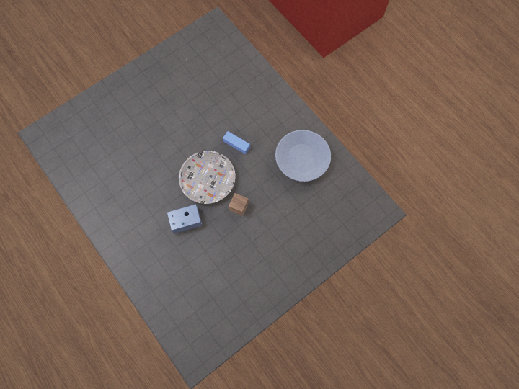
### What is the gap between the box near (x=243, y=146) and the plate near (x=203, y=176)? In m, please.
0.038 m.

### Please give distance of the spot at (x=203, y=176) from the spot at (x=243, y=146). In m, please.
0.127 m.

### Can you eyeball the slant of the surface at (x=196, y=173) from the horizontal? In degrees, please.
0 deg.

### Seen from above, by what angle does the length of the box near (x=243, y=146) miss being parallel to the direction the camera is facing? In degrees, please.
57 deg.

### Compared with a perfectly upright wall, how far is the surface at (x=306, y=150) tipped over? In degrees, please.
90 deg.

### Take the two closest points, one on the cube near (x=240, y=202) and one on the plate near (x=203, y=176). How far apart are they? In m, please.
0.015 m.

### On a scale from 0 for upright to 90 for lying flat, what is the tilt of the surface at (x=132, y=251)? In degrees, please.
90 deg.

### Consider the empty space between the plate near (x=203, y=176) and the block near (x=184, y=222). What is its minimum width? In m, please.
0.009 m.

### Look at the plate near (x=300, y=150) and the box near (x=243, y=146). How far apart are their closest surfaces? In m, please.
0.068 m.

